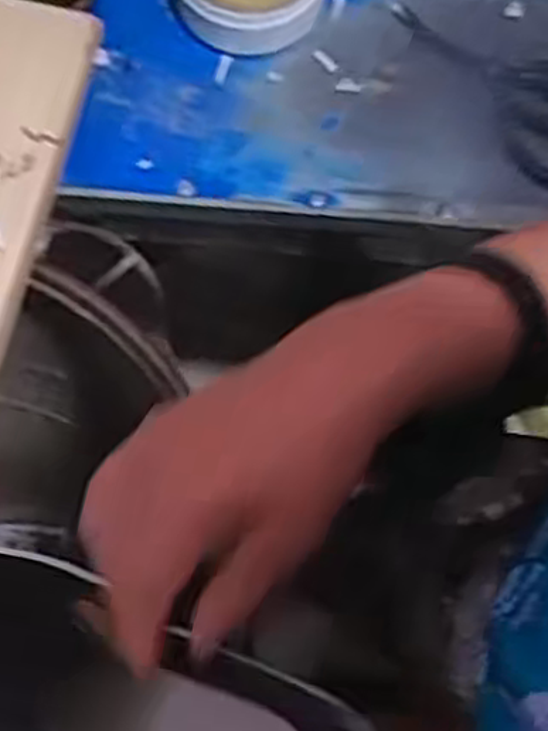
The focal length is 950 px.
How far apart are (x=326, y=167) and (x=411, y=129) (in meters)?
0.07

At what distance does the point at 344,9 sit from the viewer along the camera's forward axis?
0.74 meters

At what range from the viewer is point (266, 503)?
323 mm

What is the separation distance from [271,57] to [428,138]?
0.12m

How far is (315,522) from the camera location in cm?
32.5

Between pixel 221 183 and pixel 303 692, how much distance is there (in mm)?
375

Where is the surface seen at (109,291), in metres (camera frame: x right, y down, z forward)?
(-0.194, -0.084, 1.144)

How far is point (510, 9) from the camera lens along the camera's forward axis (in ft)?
2.40

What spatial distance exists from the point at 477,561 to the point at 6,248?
13.24 inches

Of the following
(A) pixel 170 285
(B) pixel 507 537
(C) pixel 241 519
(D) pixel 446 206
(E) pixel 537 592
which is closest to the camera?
(C) pixel 241 519

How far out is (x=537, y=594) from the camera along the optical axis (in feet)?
1.23

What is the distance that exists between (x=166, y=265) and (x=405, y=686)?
0.67m

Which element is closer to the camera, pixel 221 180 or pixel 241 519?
pixel 241 519

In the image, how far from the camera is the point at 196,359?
1.26m

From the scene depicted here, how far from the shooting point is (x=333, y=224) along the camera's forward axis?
2.180ft

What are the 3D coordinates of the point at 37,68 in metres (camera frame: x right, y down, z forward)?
(-0.151, -0.184, 0.637)

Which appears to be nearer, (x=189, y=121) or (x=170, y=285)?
(x=189, y=121)

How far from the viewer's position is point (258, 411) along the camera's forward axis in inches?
13.26

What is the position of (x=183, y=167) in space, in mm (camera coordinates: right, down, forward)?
(-61, -127, 661)

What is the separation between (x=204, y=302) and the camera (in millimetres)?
1180

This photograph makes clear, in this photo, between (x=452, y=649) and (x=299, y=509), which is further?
(x=452, y=649)

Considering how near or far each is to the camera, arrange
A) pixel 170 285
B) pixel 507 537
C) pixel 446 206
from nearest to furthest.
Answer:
pixel 507 537 < pixel 446 206 < pixel 170 285

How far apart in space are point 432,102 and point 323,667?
390mm
